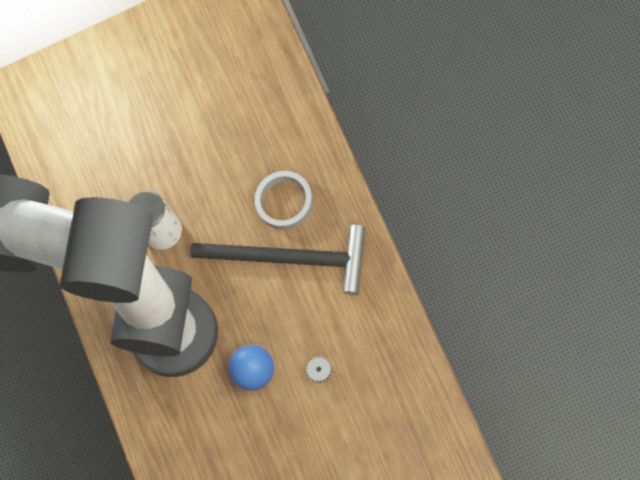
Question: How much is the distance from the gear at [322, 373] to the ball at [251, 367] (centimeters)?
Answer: 12 cm

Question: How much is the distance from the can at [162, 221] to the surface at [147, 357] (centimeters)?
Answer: 22 cm

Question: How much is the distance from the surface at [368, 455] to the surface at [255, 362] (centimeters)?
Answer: 23 cm

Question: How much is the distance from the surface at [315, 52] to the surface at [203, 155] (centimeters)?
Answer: 84 cm

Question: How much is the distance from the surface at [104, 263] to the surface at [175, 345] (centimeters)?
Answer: 38 cm

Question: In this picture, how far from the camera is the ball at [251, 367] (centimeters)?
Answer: 293 cm

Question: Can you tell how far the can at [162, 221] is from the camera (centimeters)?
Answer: 299 cm

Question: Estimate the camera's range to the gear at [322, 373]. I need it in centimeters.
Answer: 297 cm

